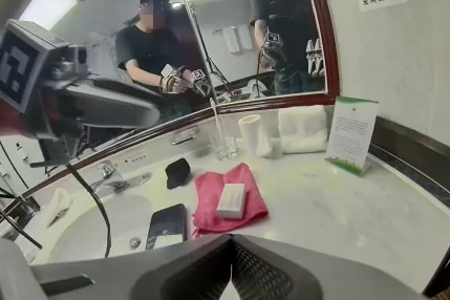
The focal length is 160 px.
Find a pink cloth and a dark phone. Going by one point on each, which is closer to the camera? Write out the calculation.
Pink cloth: at (208, 188), depth ≈ 33.9 cm
Dark phone: at (167, 226), depth ≈ 28.2 cm
Compare the depths: 28.2 < 33.9
Closer to the camera: dark phone
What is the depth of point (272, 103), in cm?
44.1
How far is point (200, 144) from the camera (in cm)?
58.8
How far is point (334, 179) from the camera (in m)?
0.288
